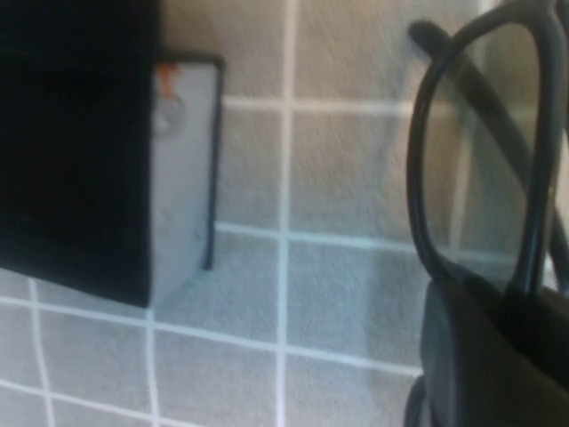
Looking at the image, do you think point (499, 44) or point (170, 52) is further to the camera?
point (170, 52)

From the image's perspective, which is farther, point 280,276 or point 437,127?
point 280,276

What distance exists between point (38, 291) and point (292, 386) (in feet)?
0.323

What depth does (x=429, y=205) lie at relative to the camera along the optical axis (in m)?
0.145

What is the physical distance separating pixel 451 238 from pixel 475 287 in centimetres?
3.9

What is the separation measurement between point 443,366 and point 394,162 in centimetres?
5.9

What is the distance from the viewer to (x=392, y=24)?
0.450ft

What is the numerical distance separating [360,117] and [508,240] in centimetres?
5.0

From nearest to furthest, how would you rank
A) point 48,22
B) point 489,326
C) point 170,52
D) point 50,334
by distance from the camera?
point 489,326
point 48,22
point 170,52
point 50,334

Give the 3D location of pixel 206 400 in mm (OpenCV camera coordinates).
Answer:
(-24, 63, 186)

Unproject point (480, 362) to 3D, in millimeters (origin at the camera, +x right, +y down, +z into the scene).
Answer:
(24, 17, 62)

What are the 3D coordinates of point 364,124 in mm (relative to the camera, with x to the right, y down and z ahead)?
(24, -26, 145)

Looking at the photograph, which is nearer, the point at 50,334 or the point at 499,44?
the point at 499,44

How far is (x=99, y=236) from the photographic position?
137mm

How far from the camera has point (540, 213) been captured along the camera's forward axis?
0.109m

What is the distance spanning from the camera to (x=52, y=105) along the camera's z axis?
0.432 feet

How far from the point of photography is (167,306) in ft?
0.593

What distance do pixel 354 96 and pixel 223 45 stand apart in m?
0.040

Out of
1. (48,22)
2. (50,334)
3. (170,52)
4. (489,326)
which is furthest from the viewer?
(50,334)

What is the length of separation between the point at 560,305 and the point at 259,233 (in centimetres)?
8.7

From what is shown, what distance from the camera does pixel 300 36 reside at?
0.475 feet

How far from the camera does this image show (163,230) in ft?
0.463

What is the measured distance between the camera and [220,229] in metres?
0.167
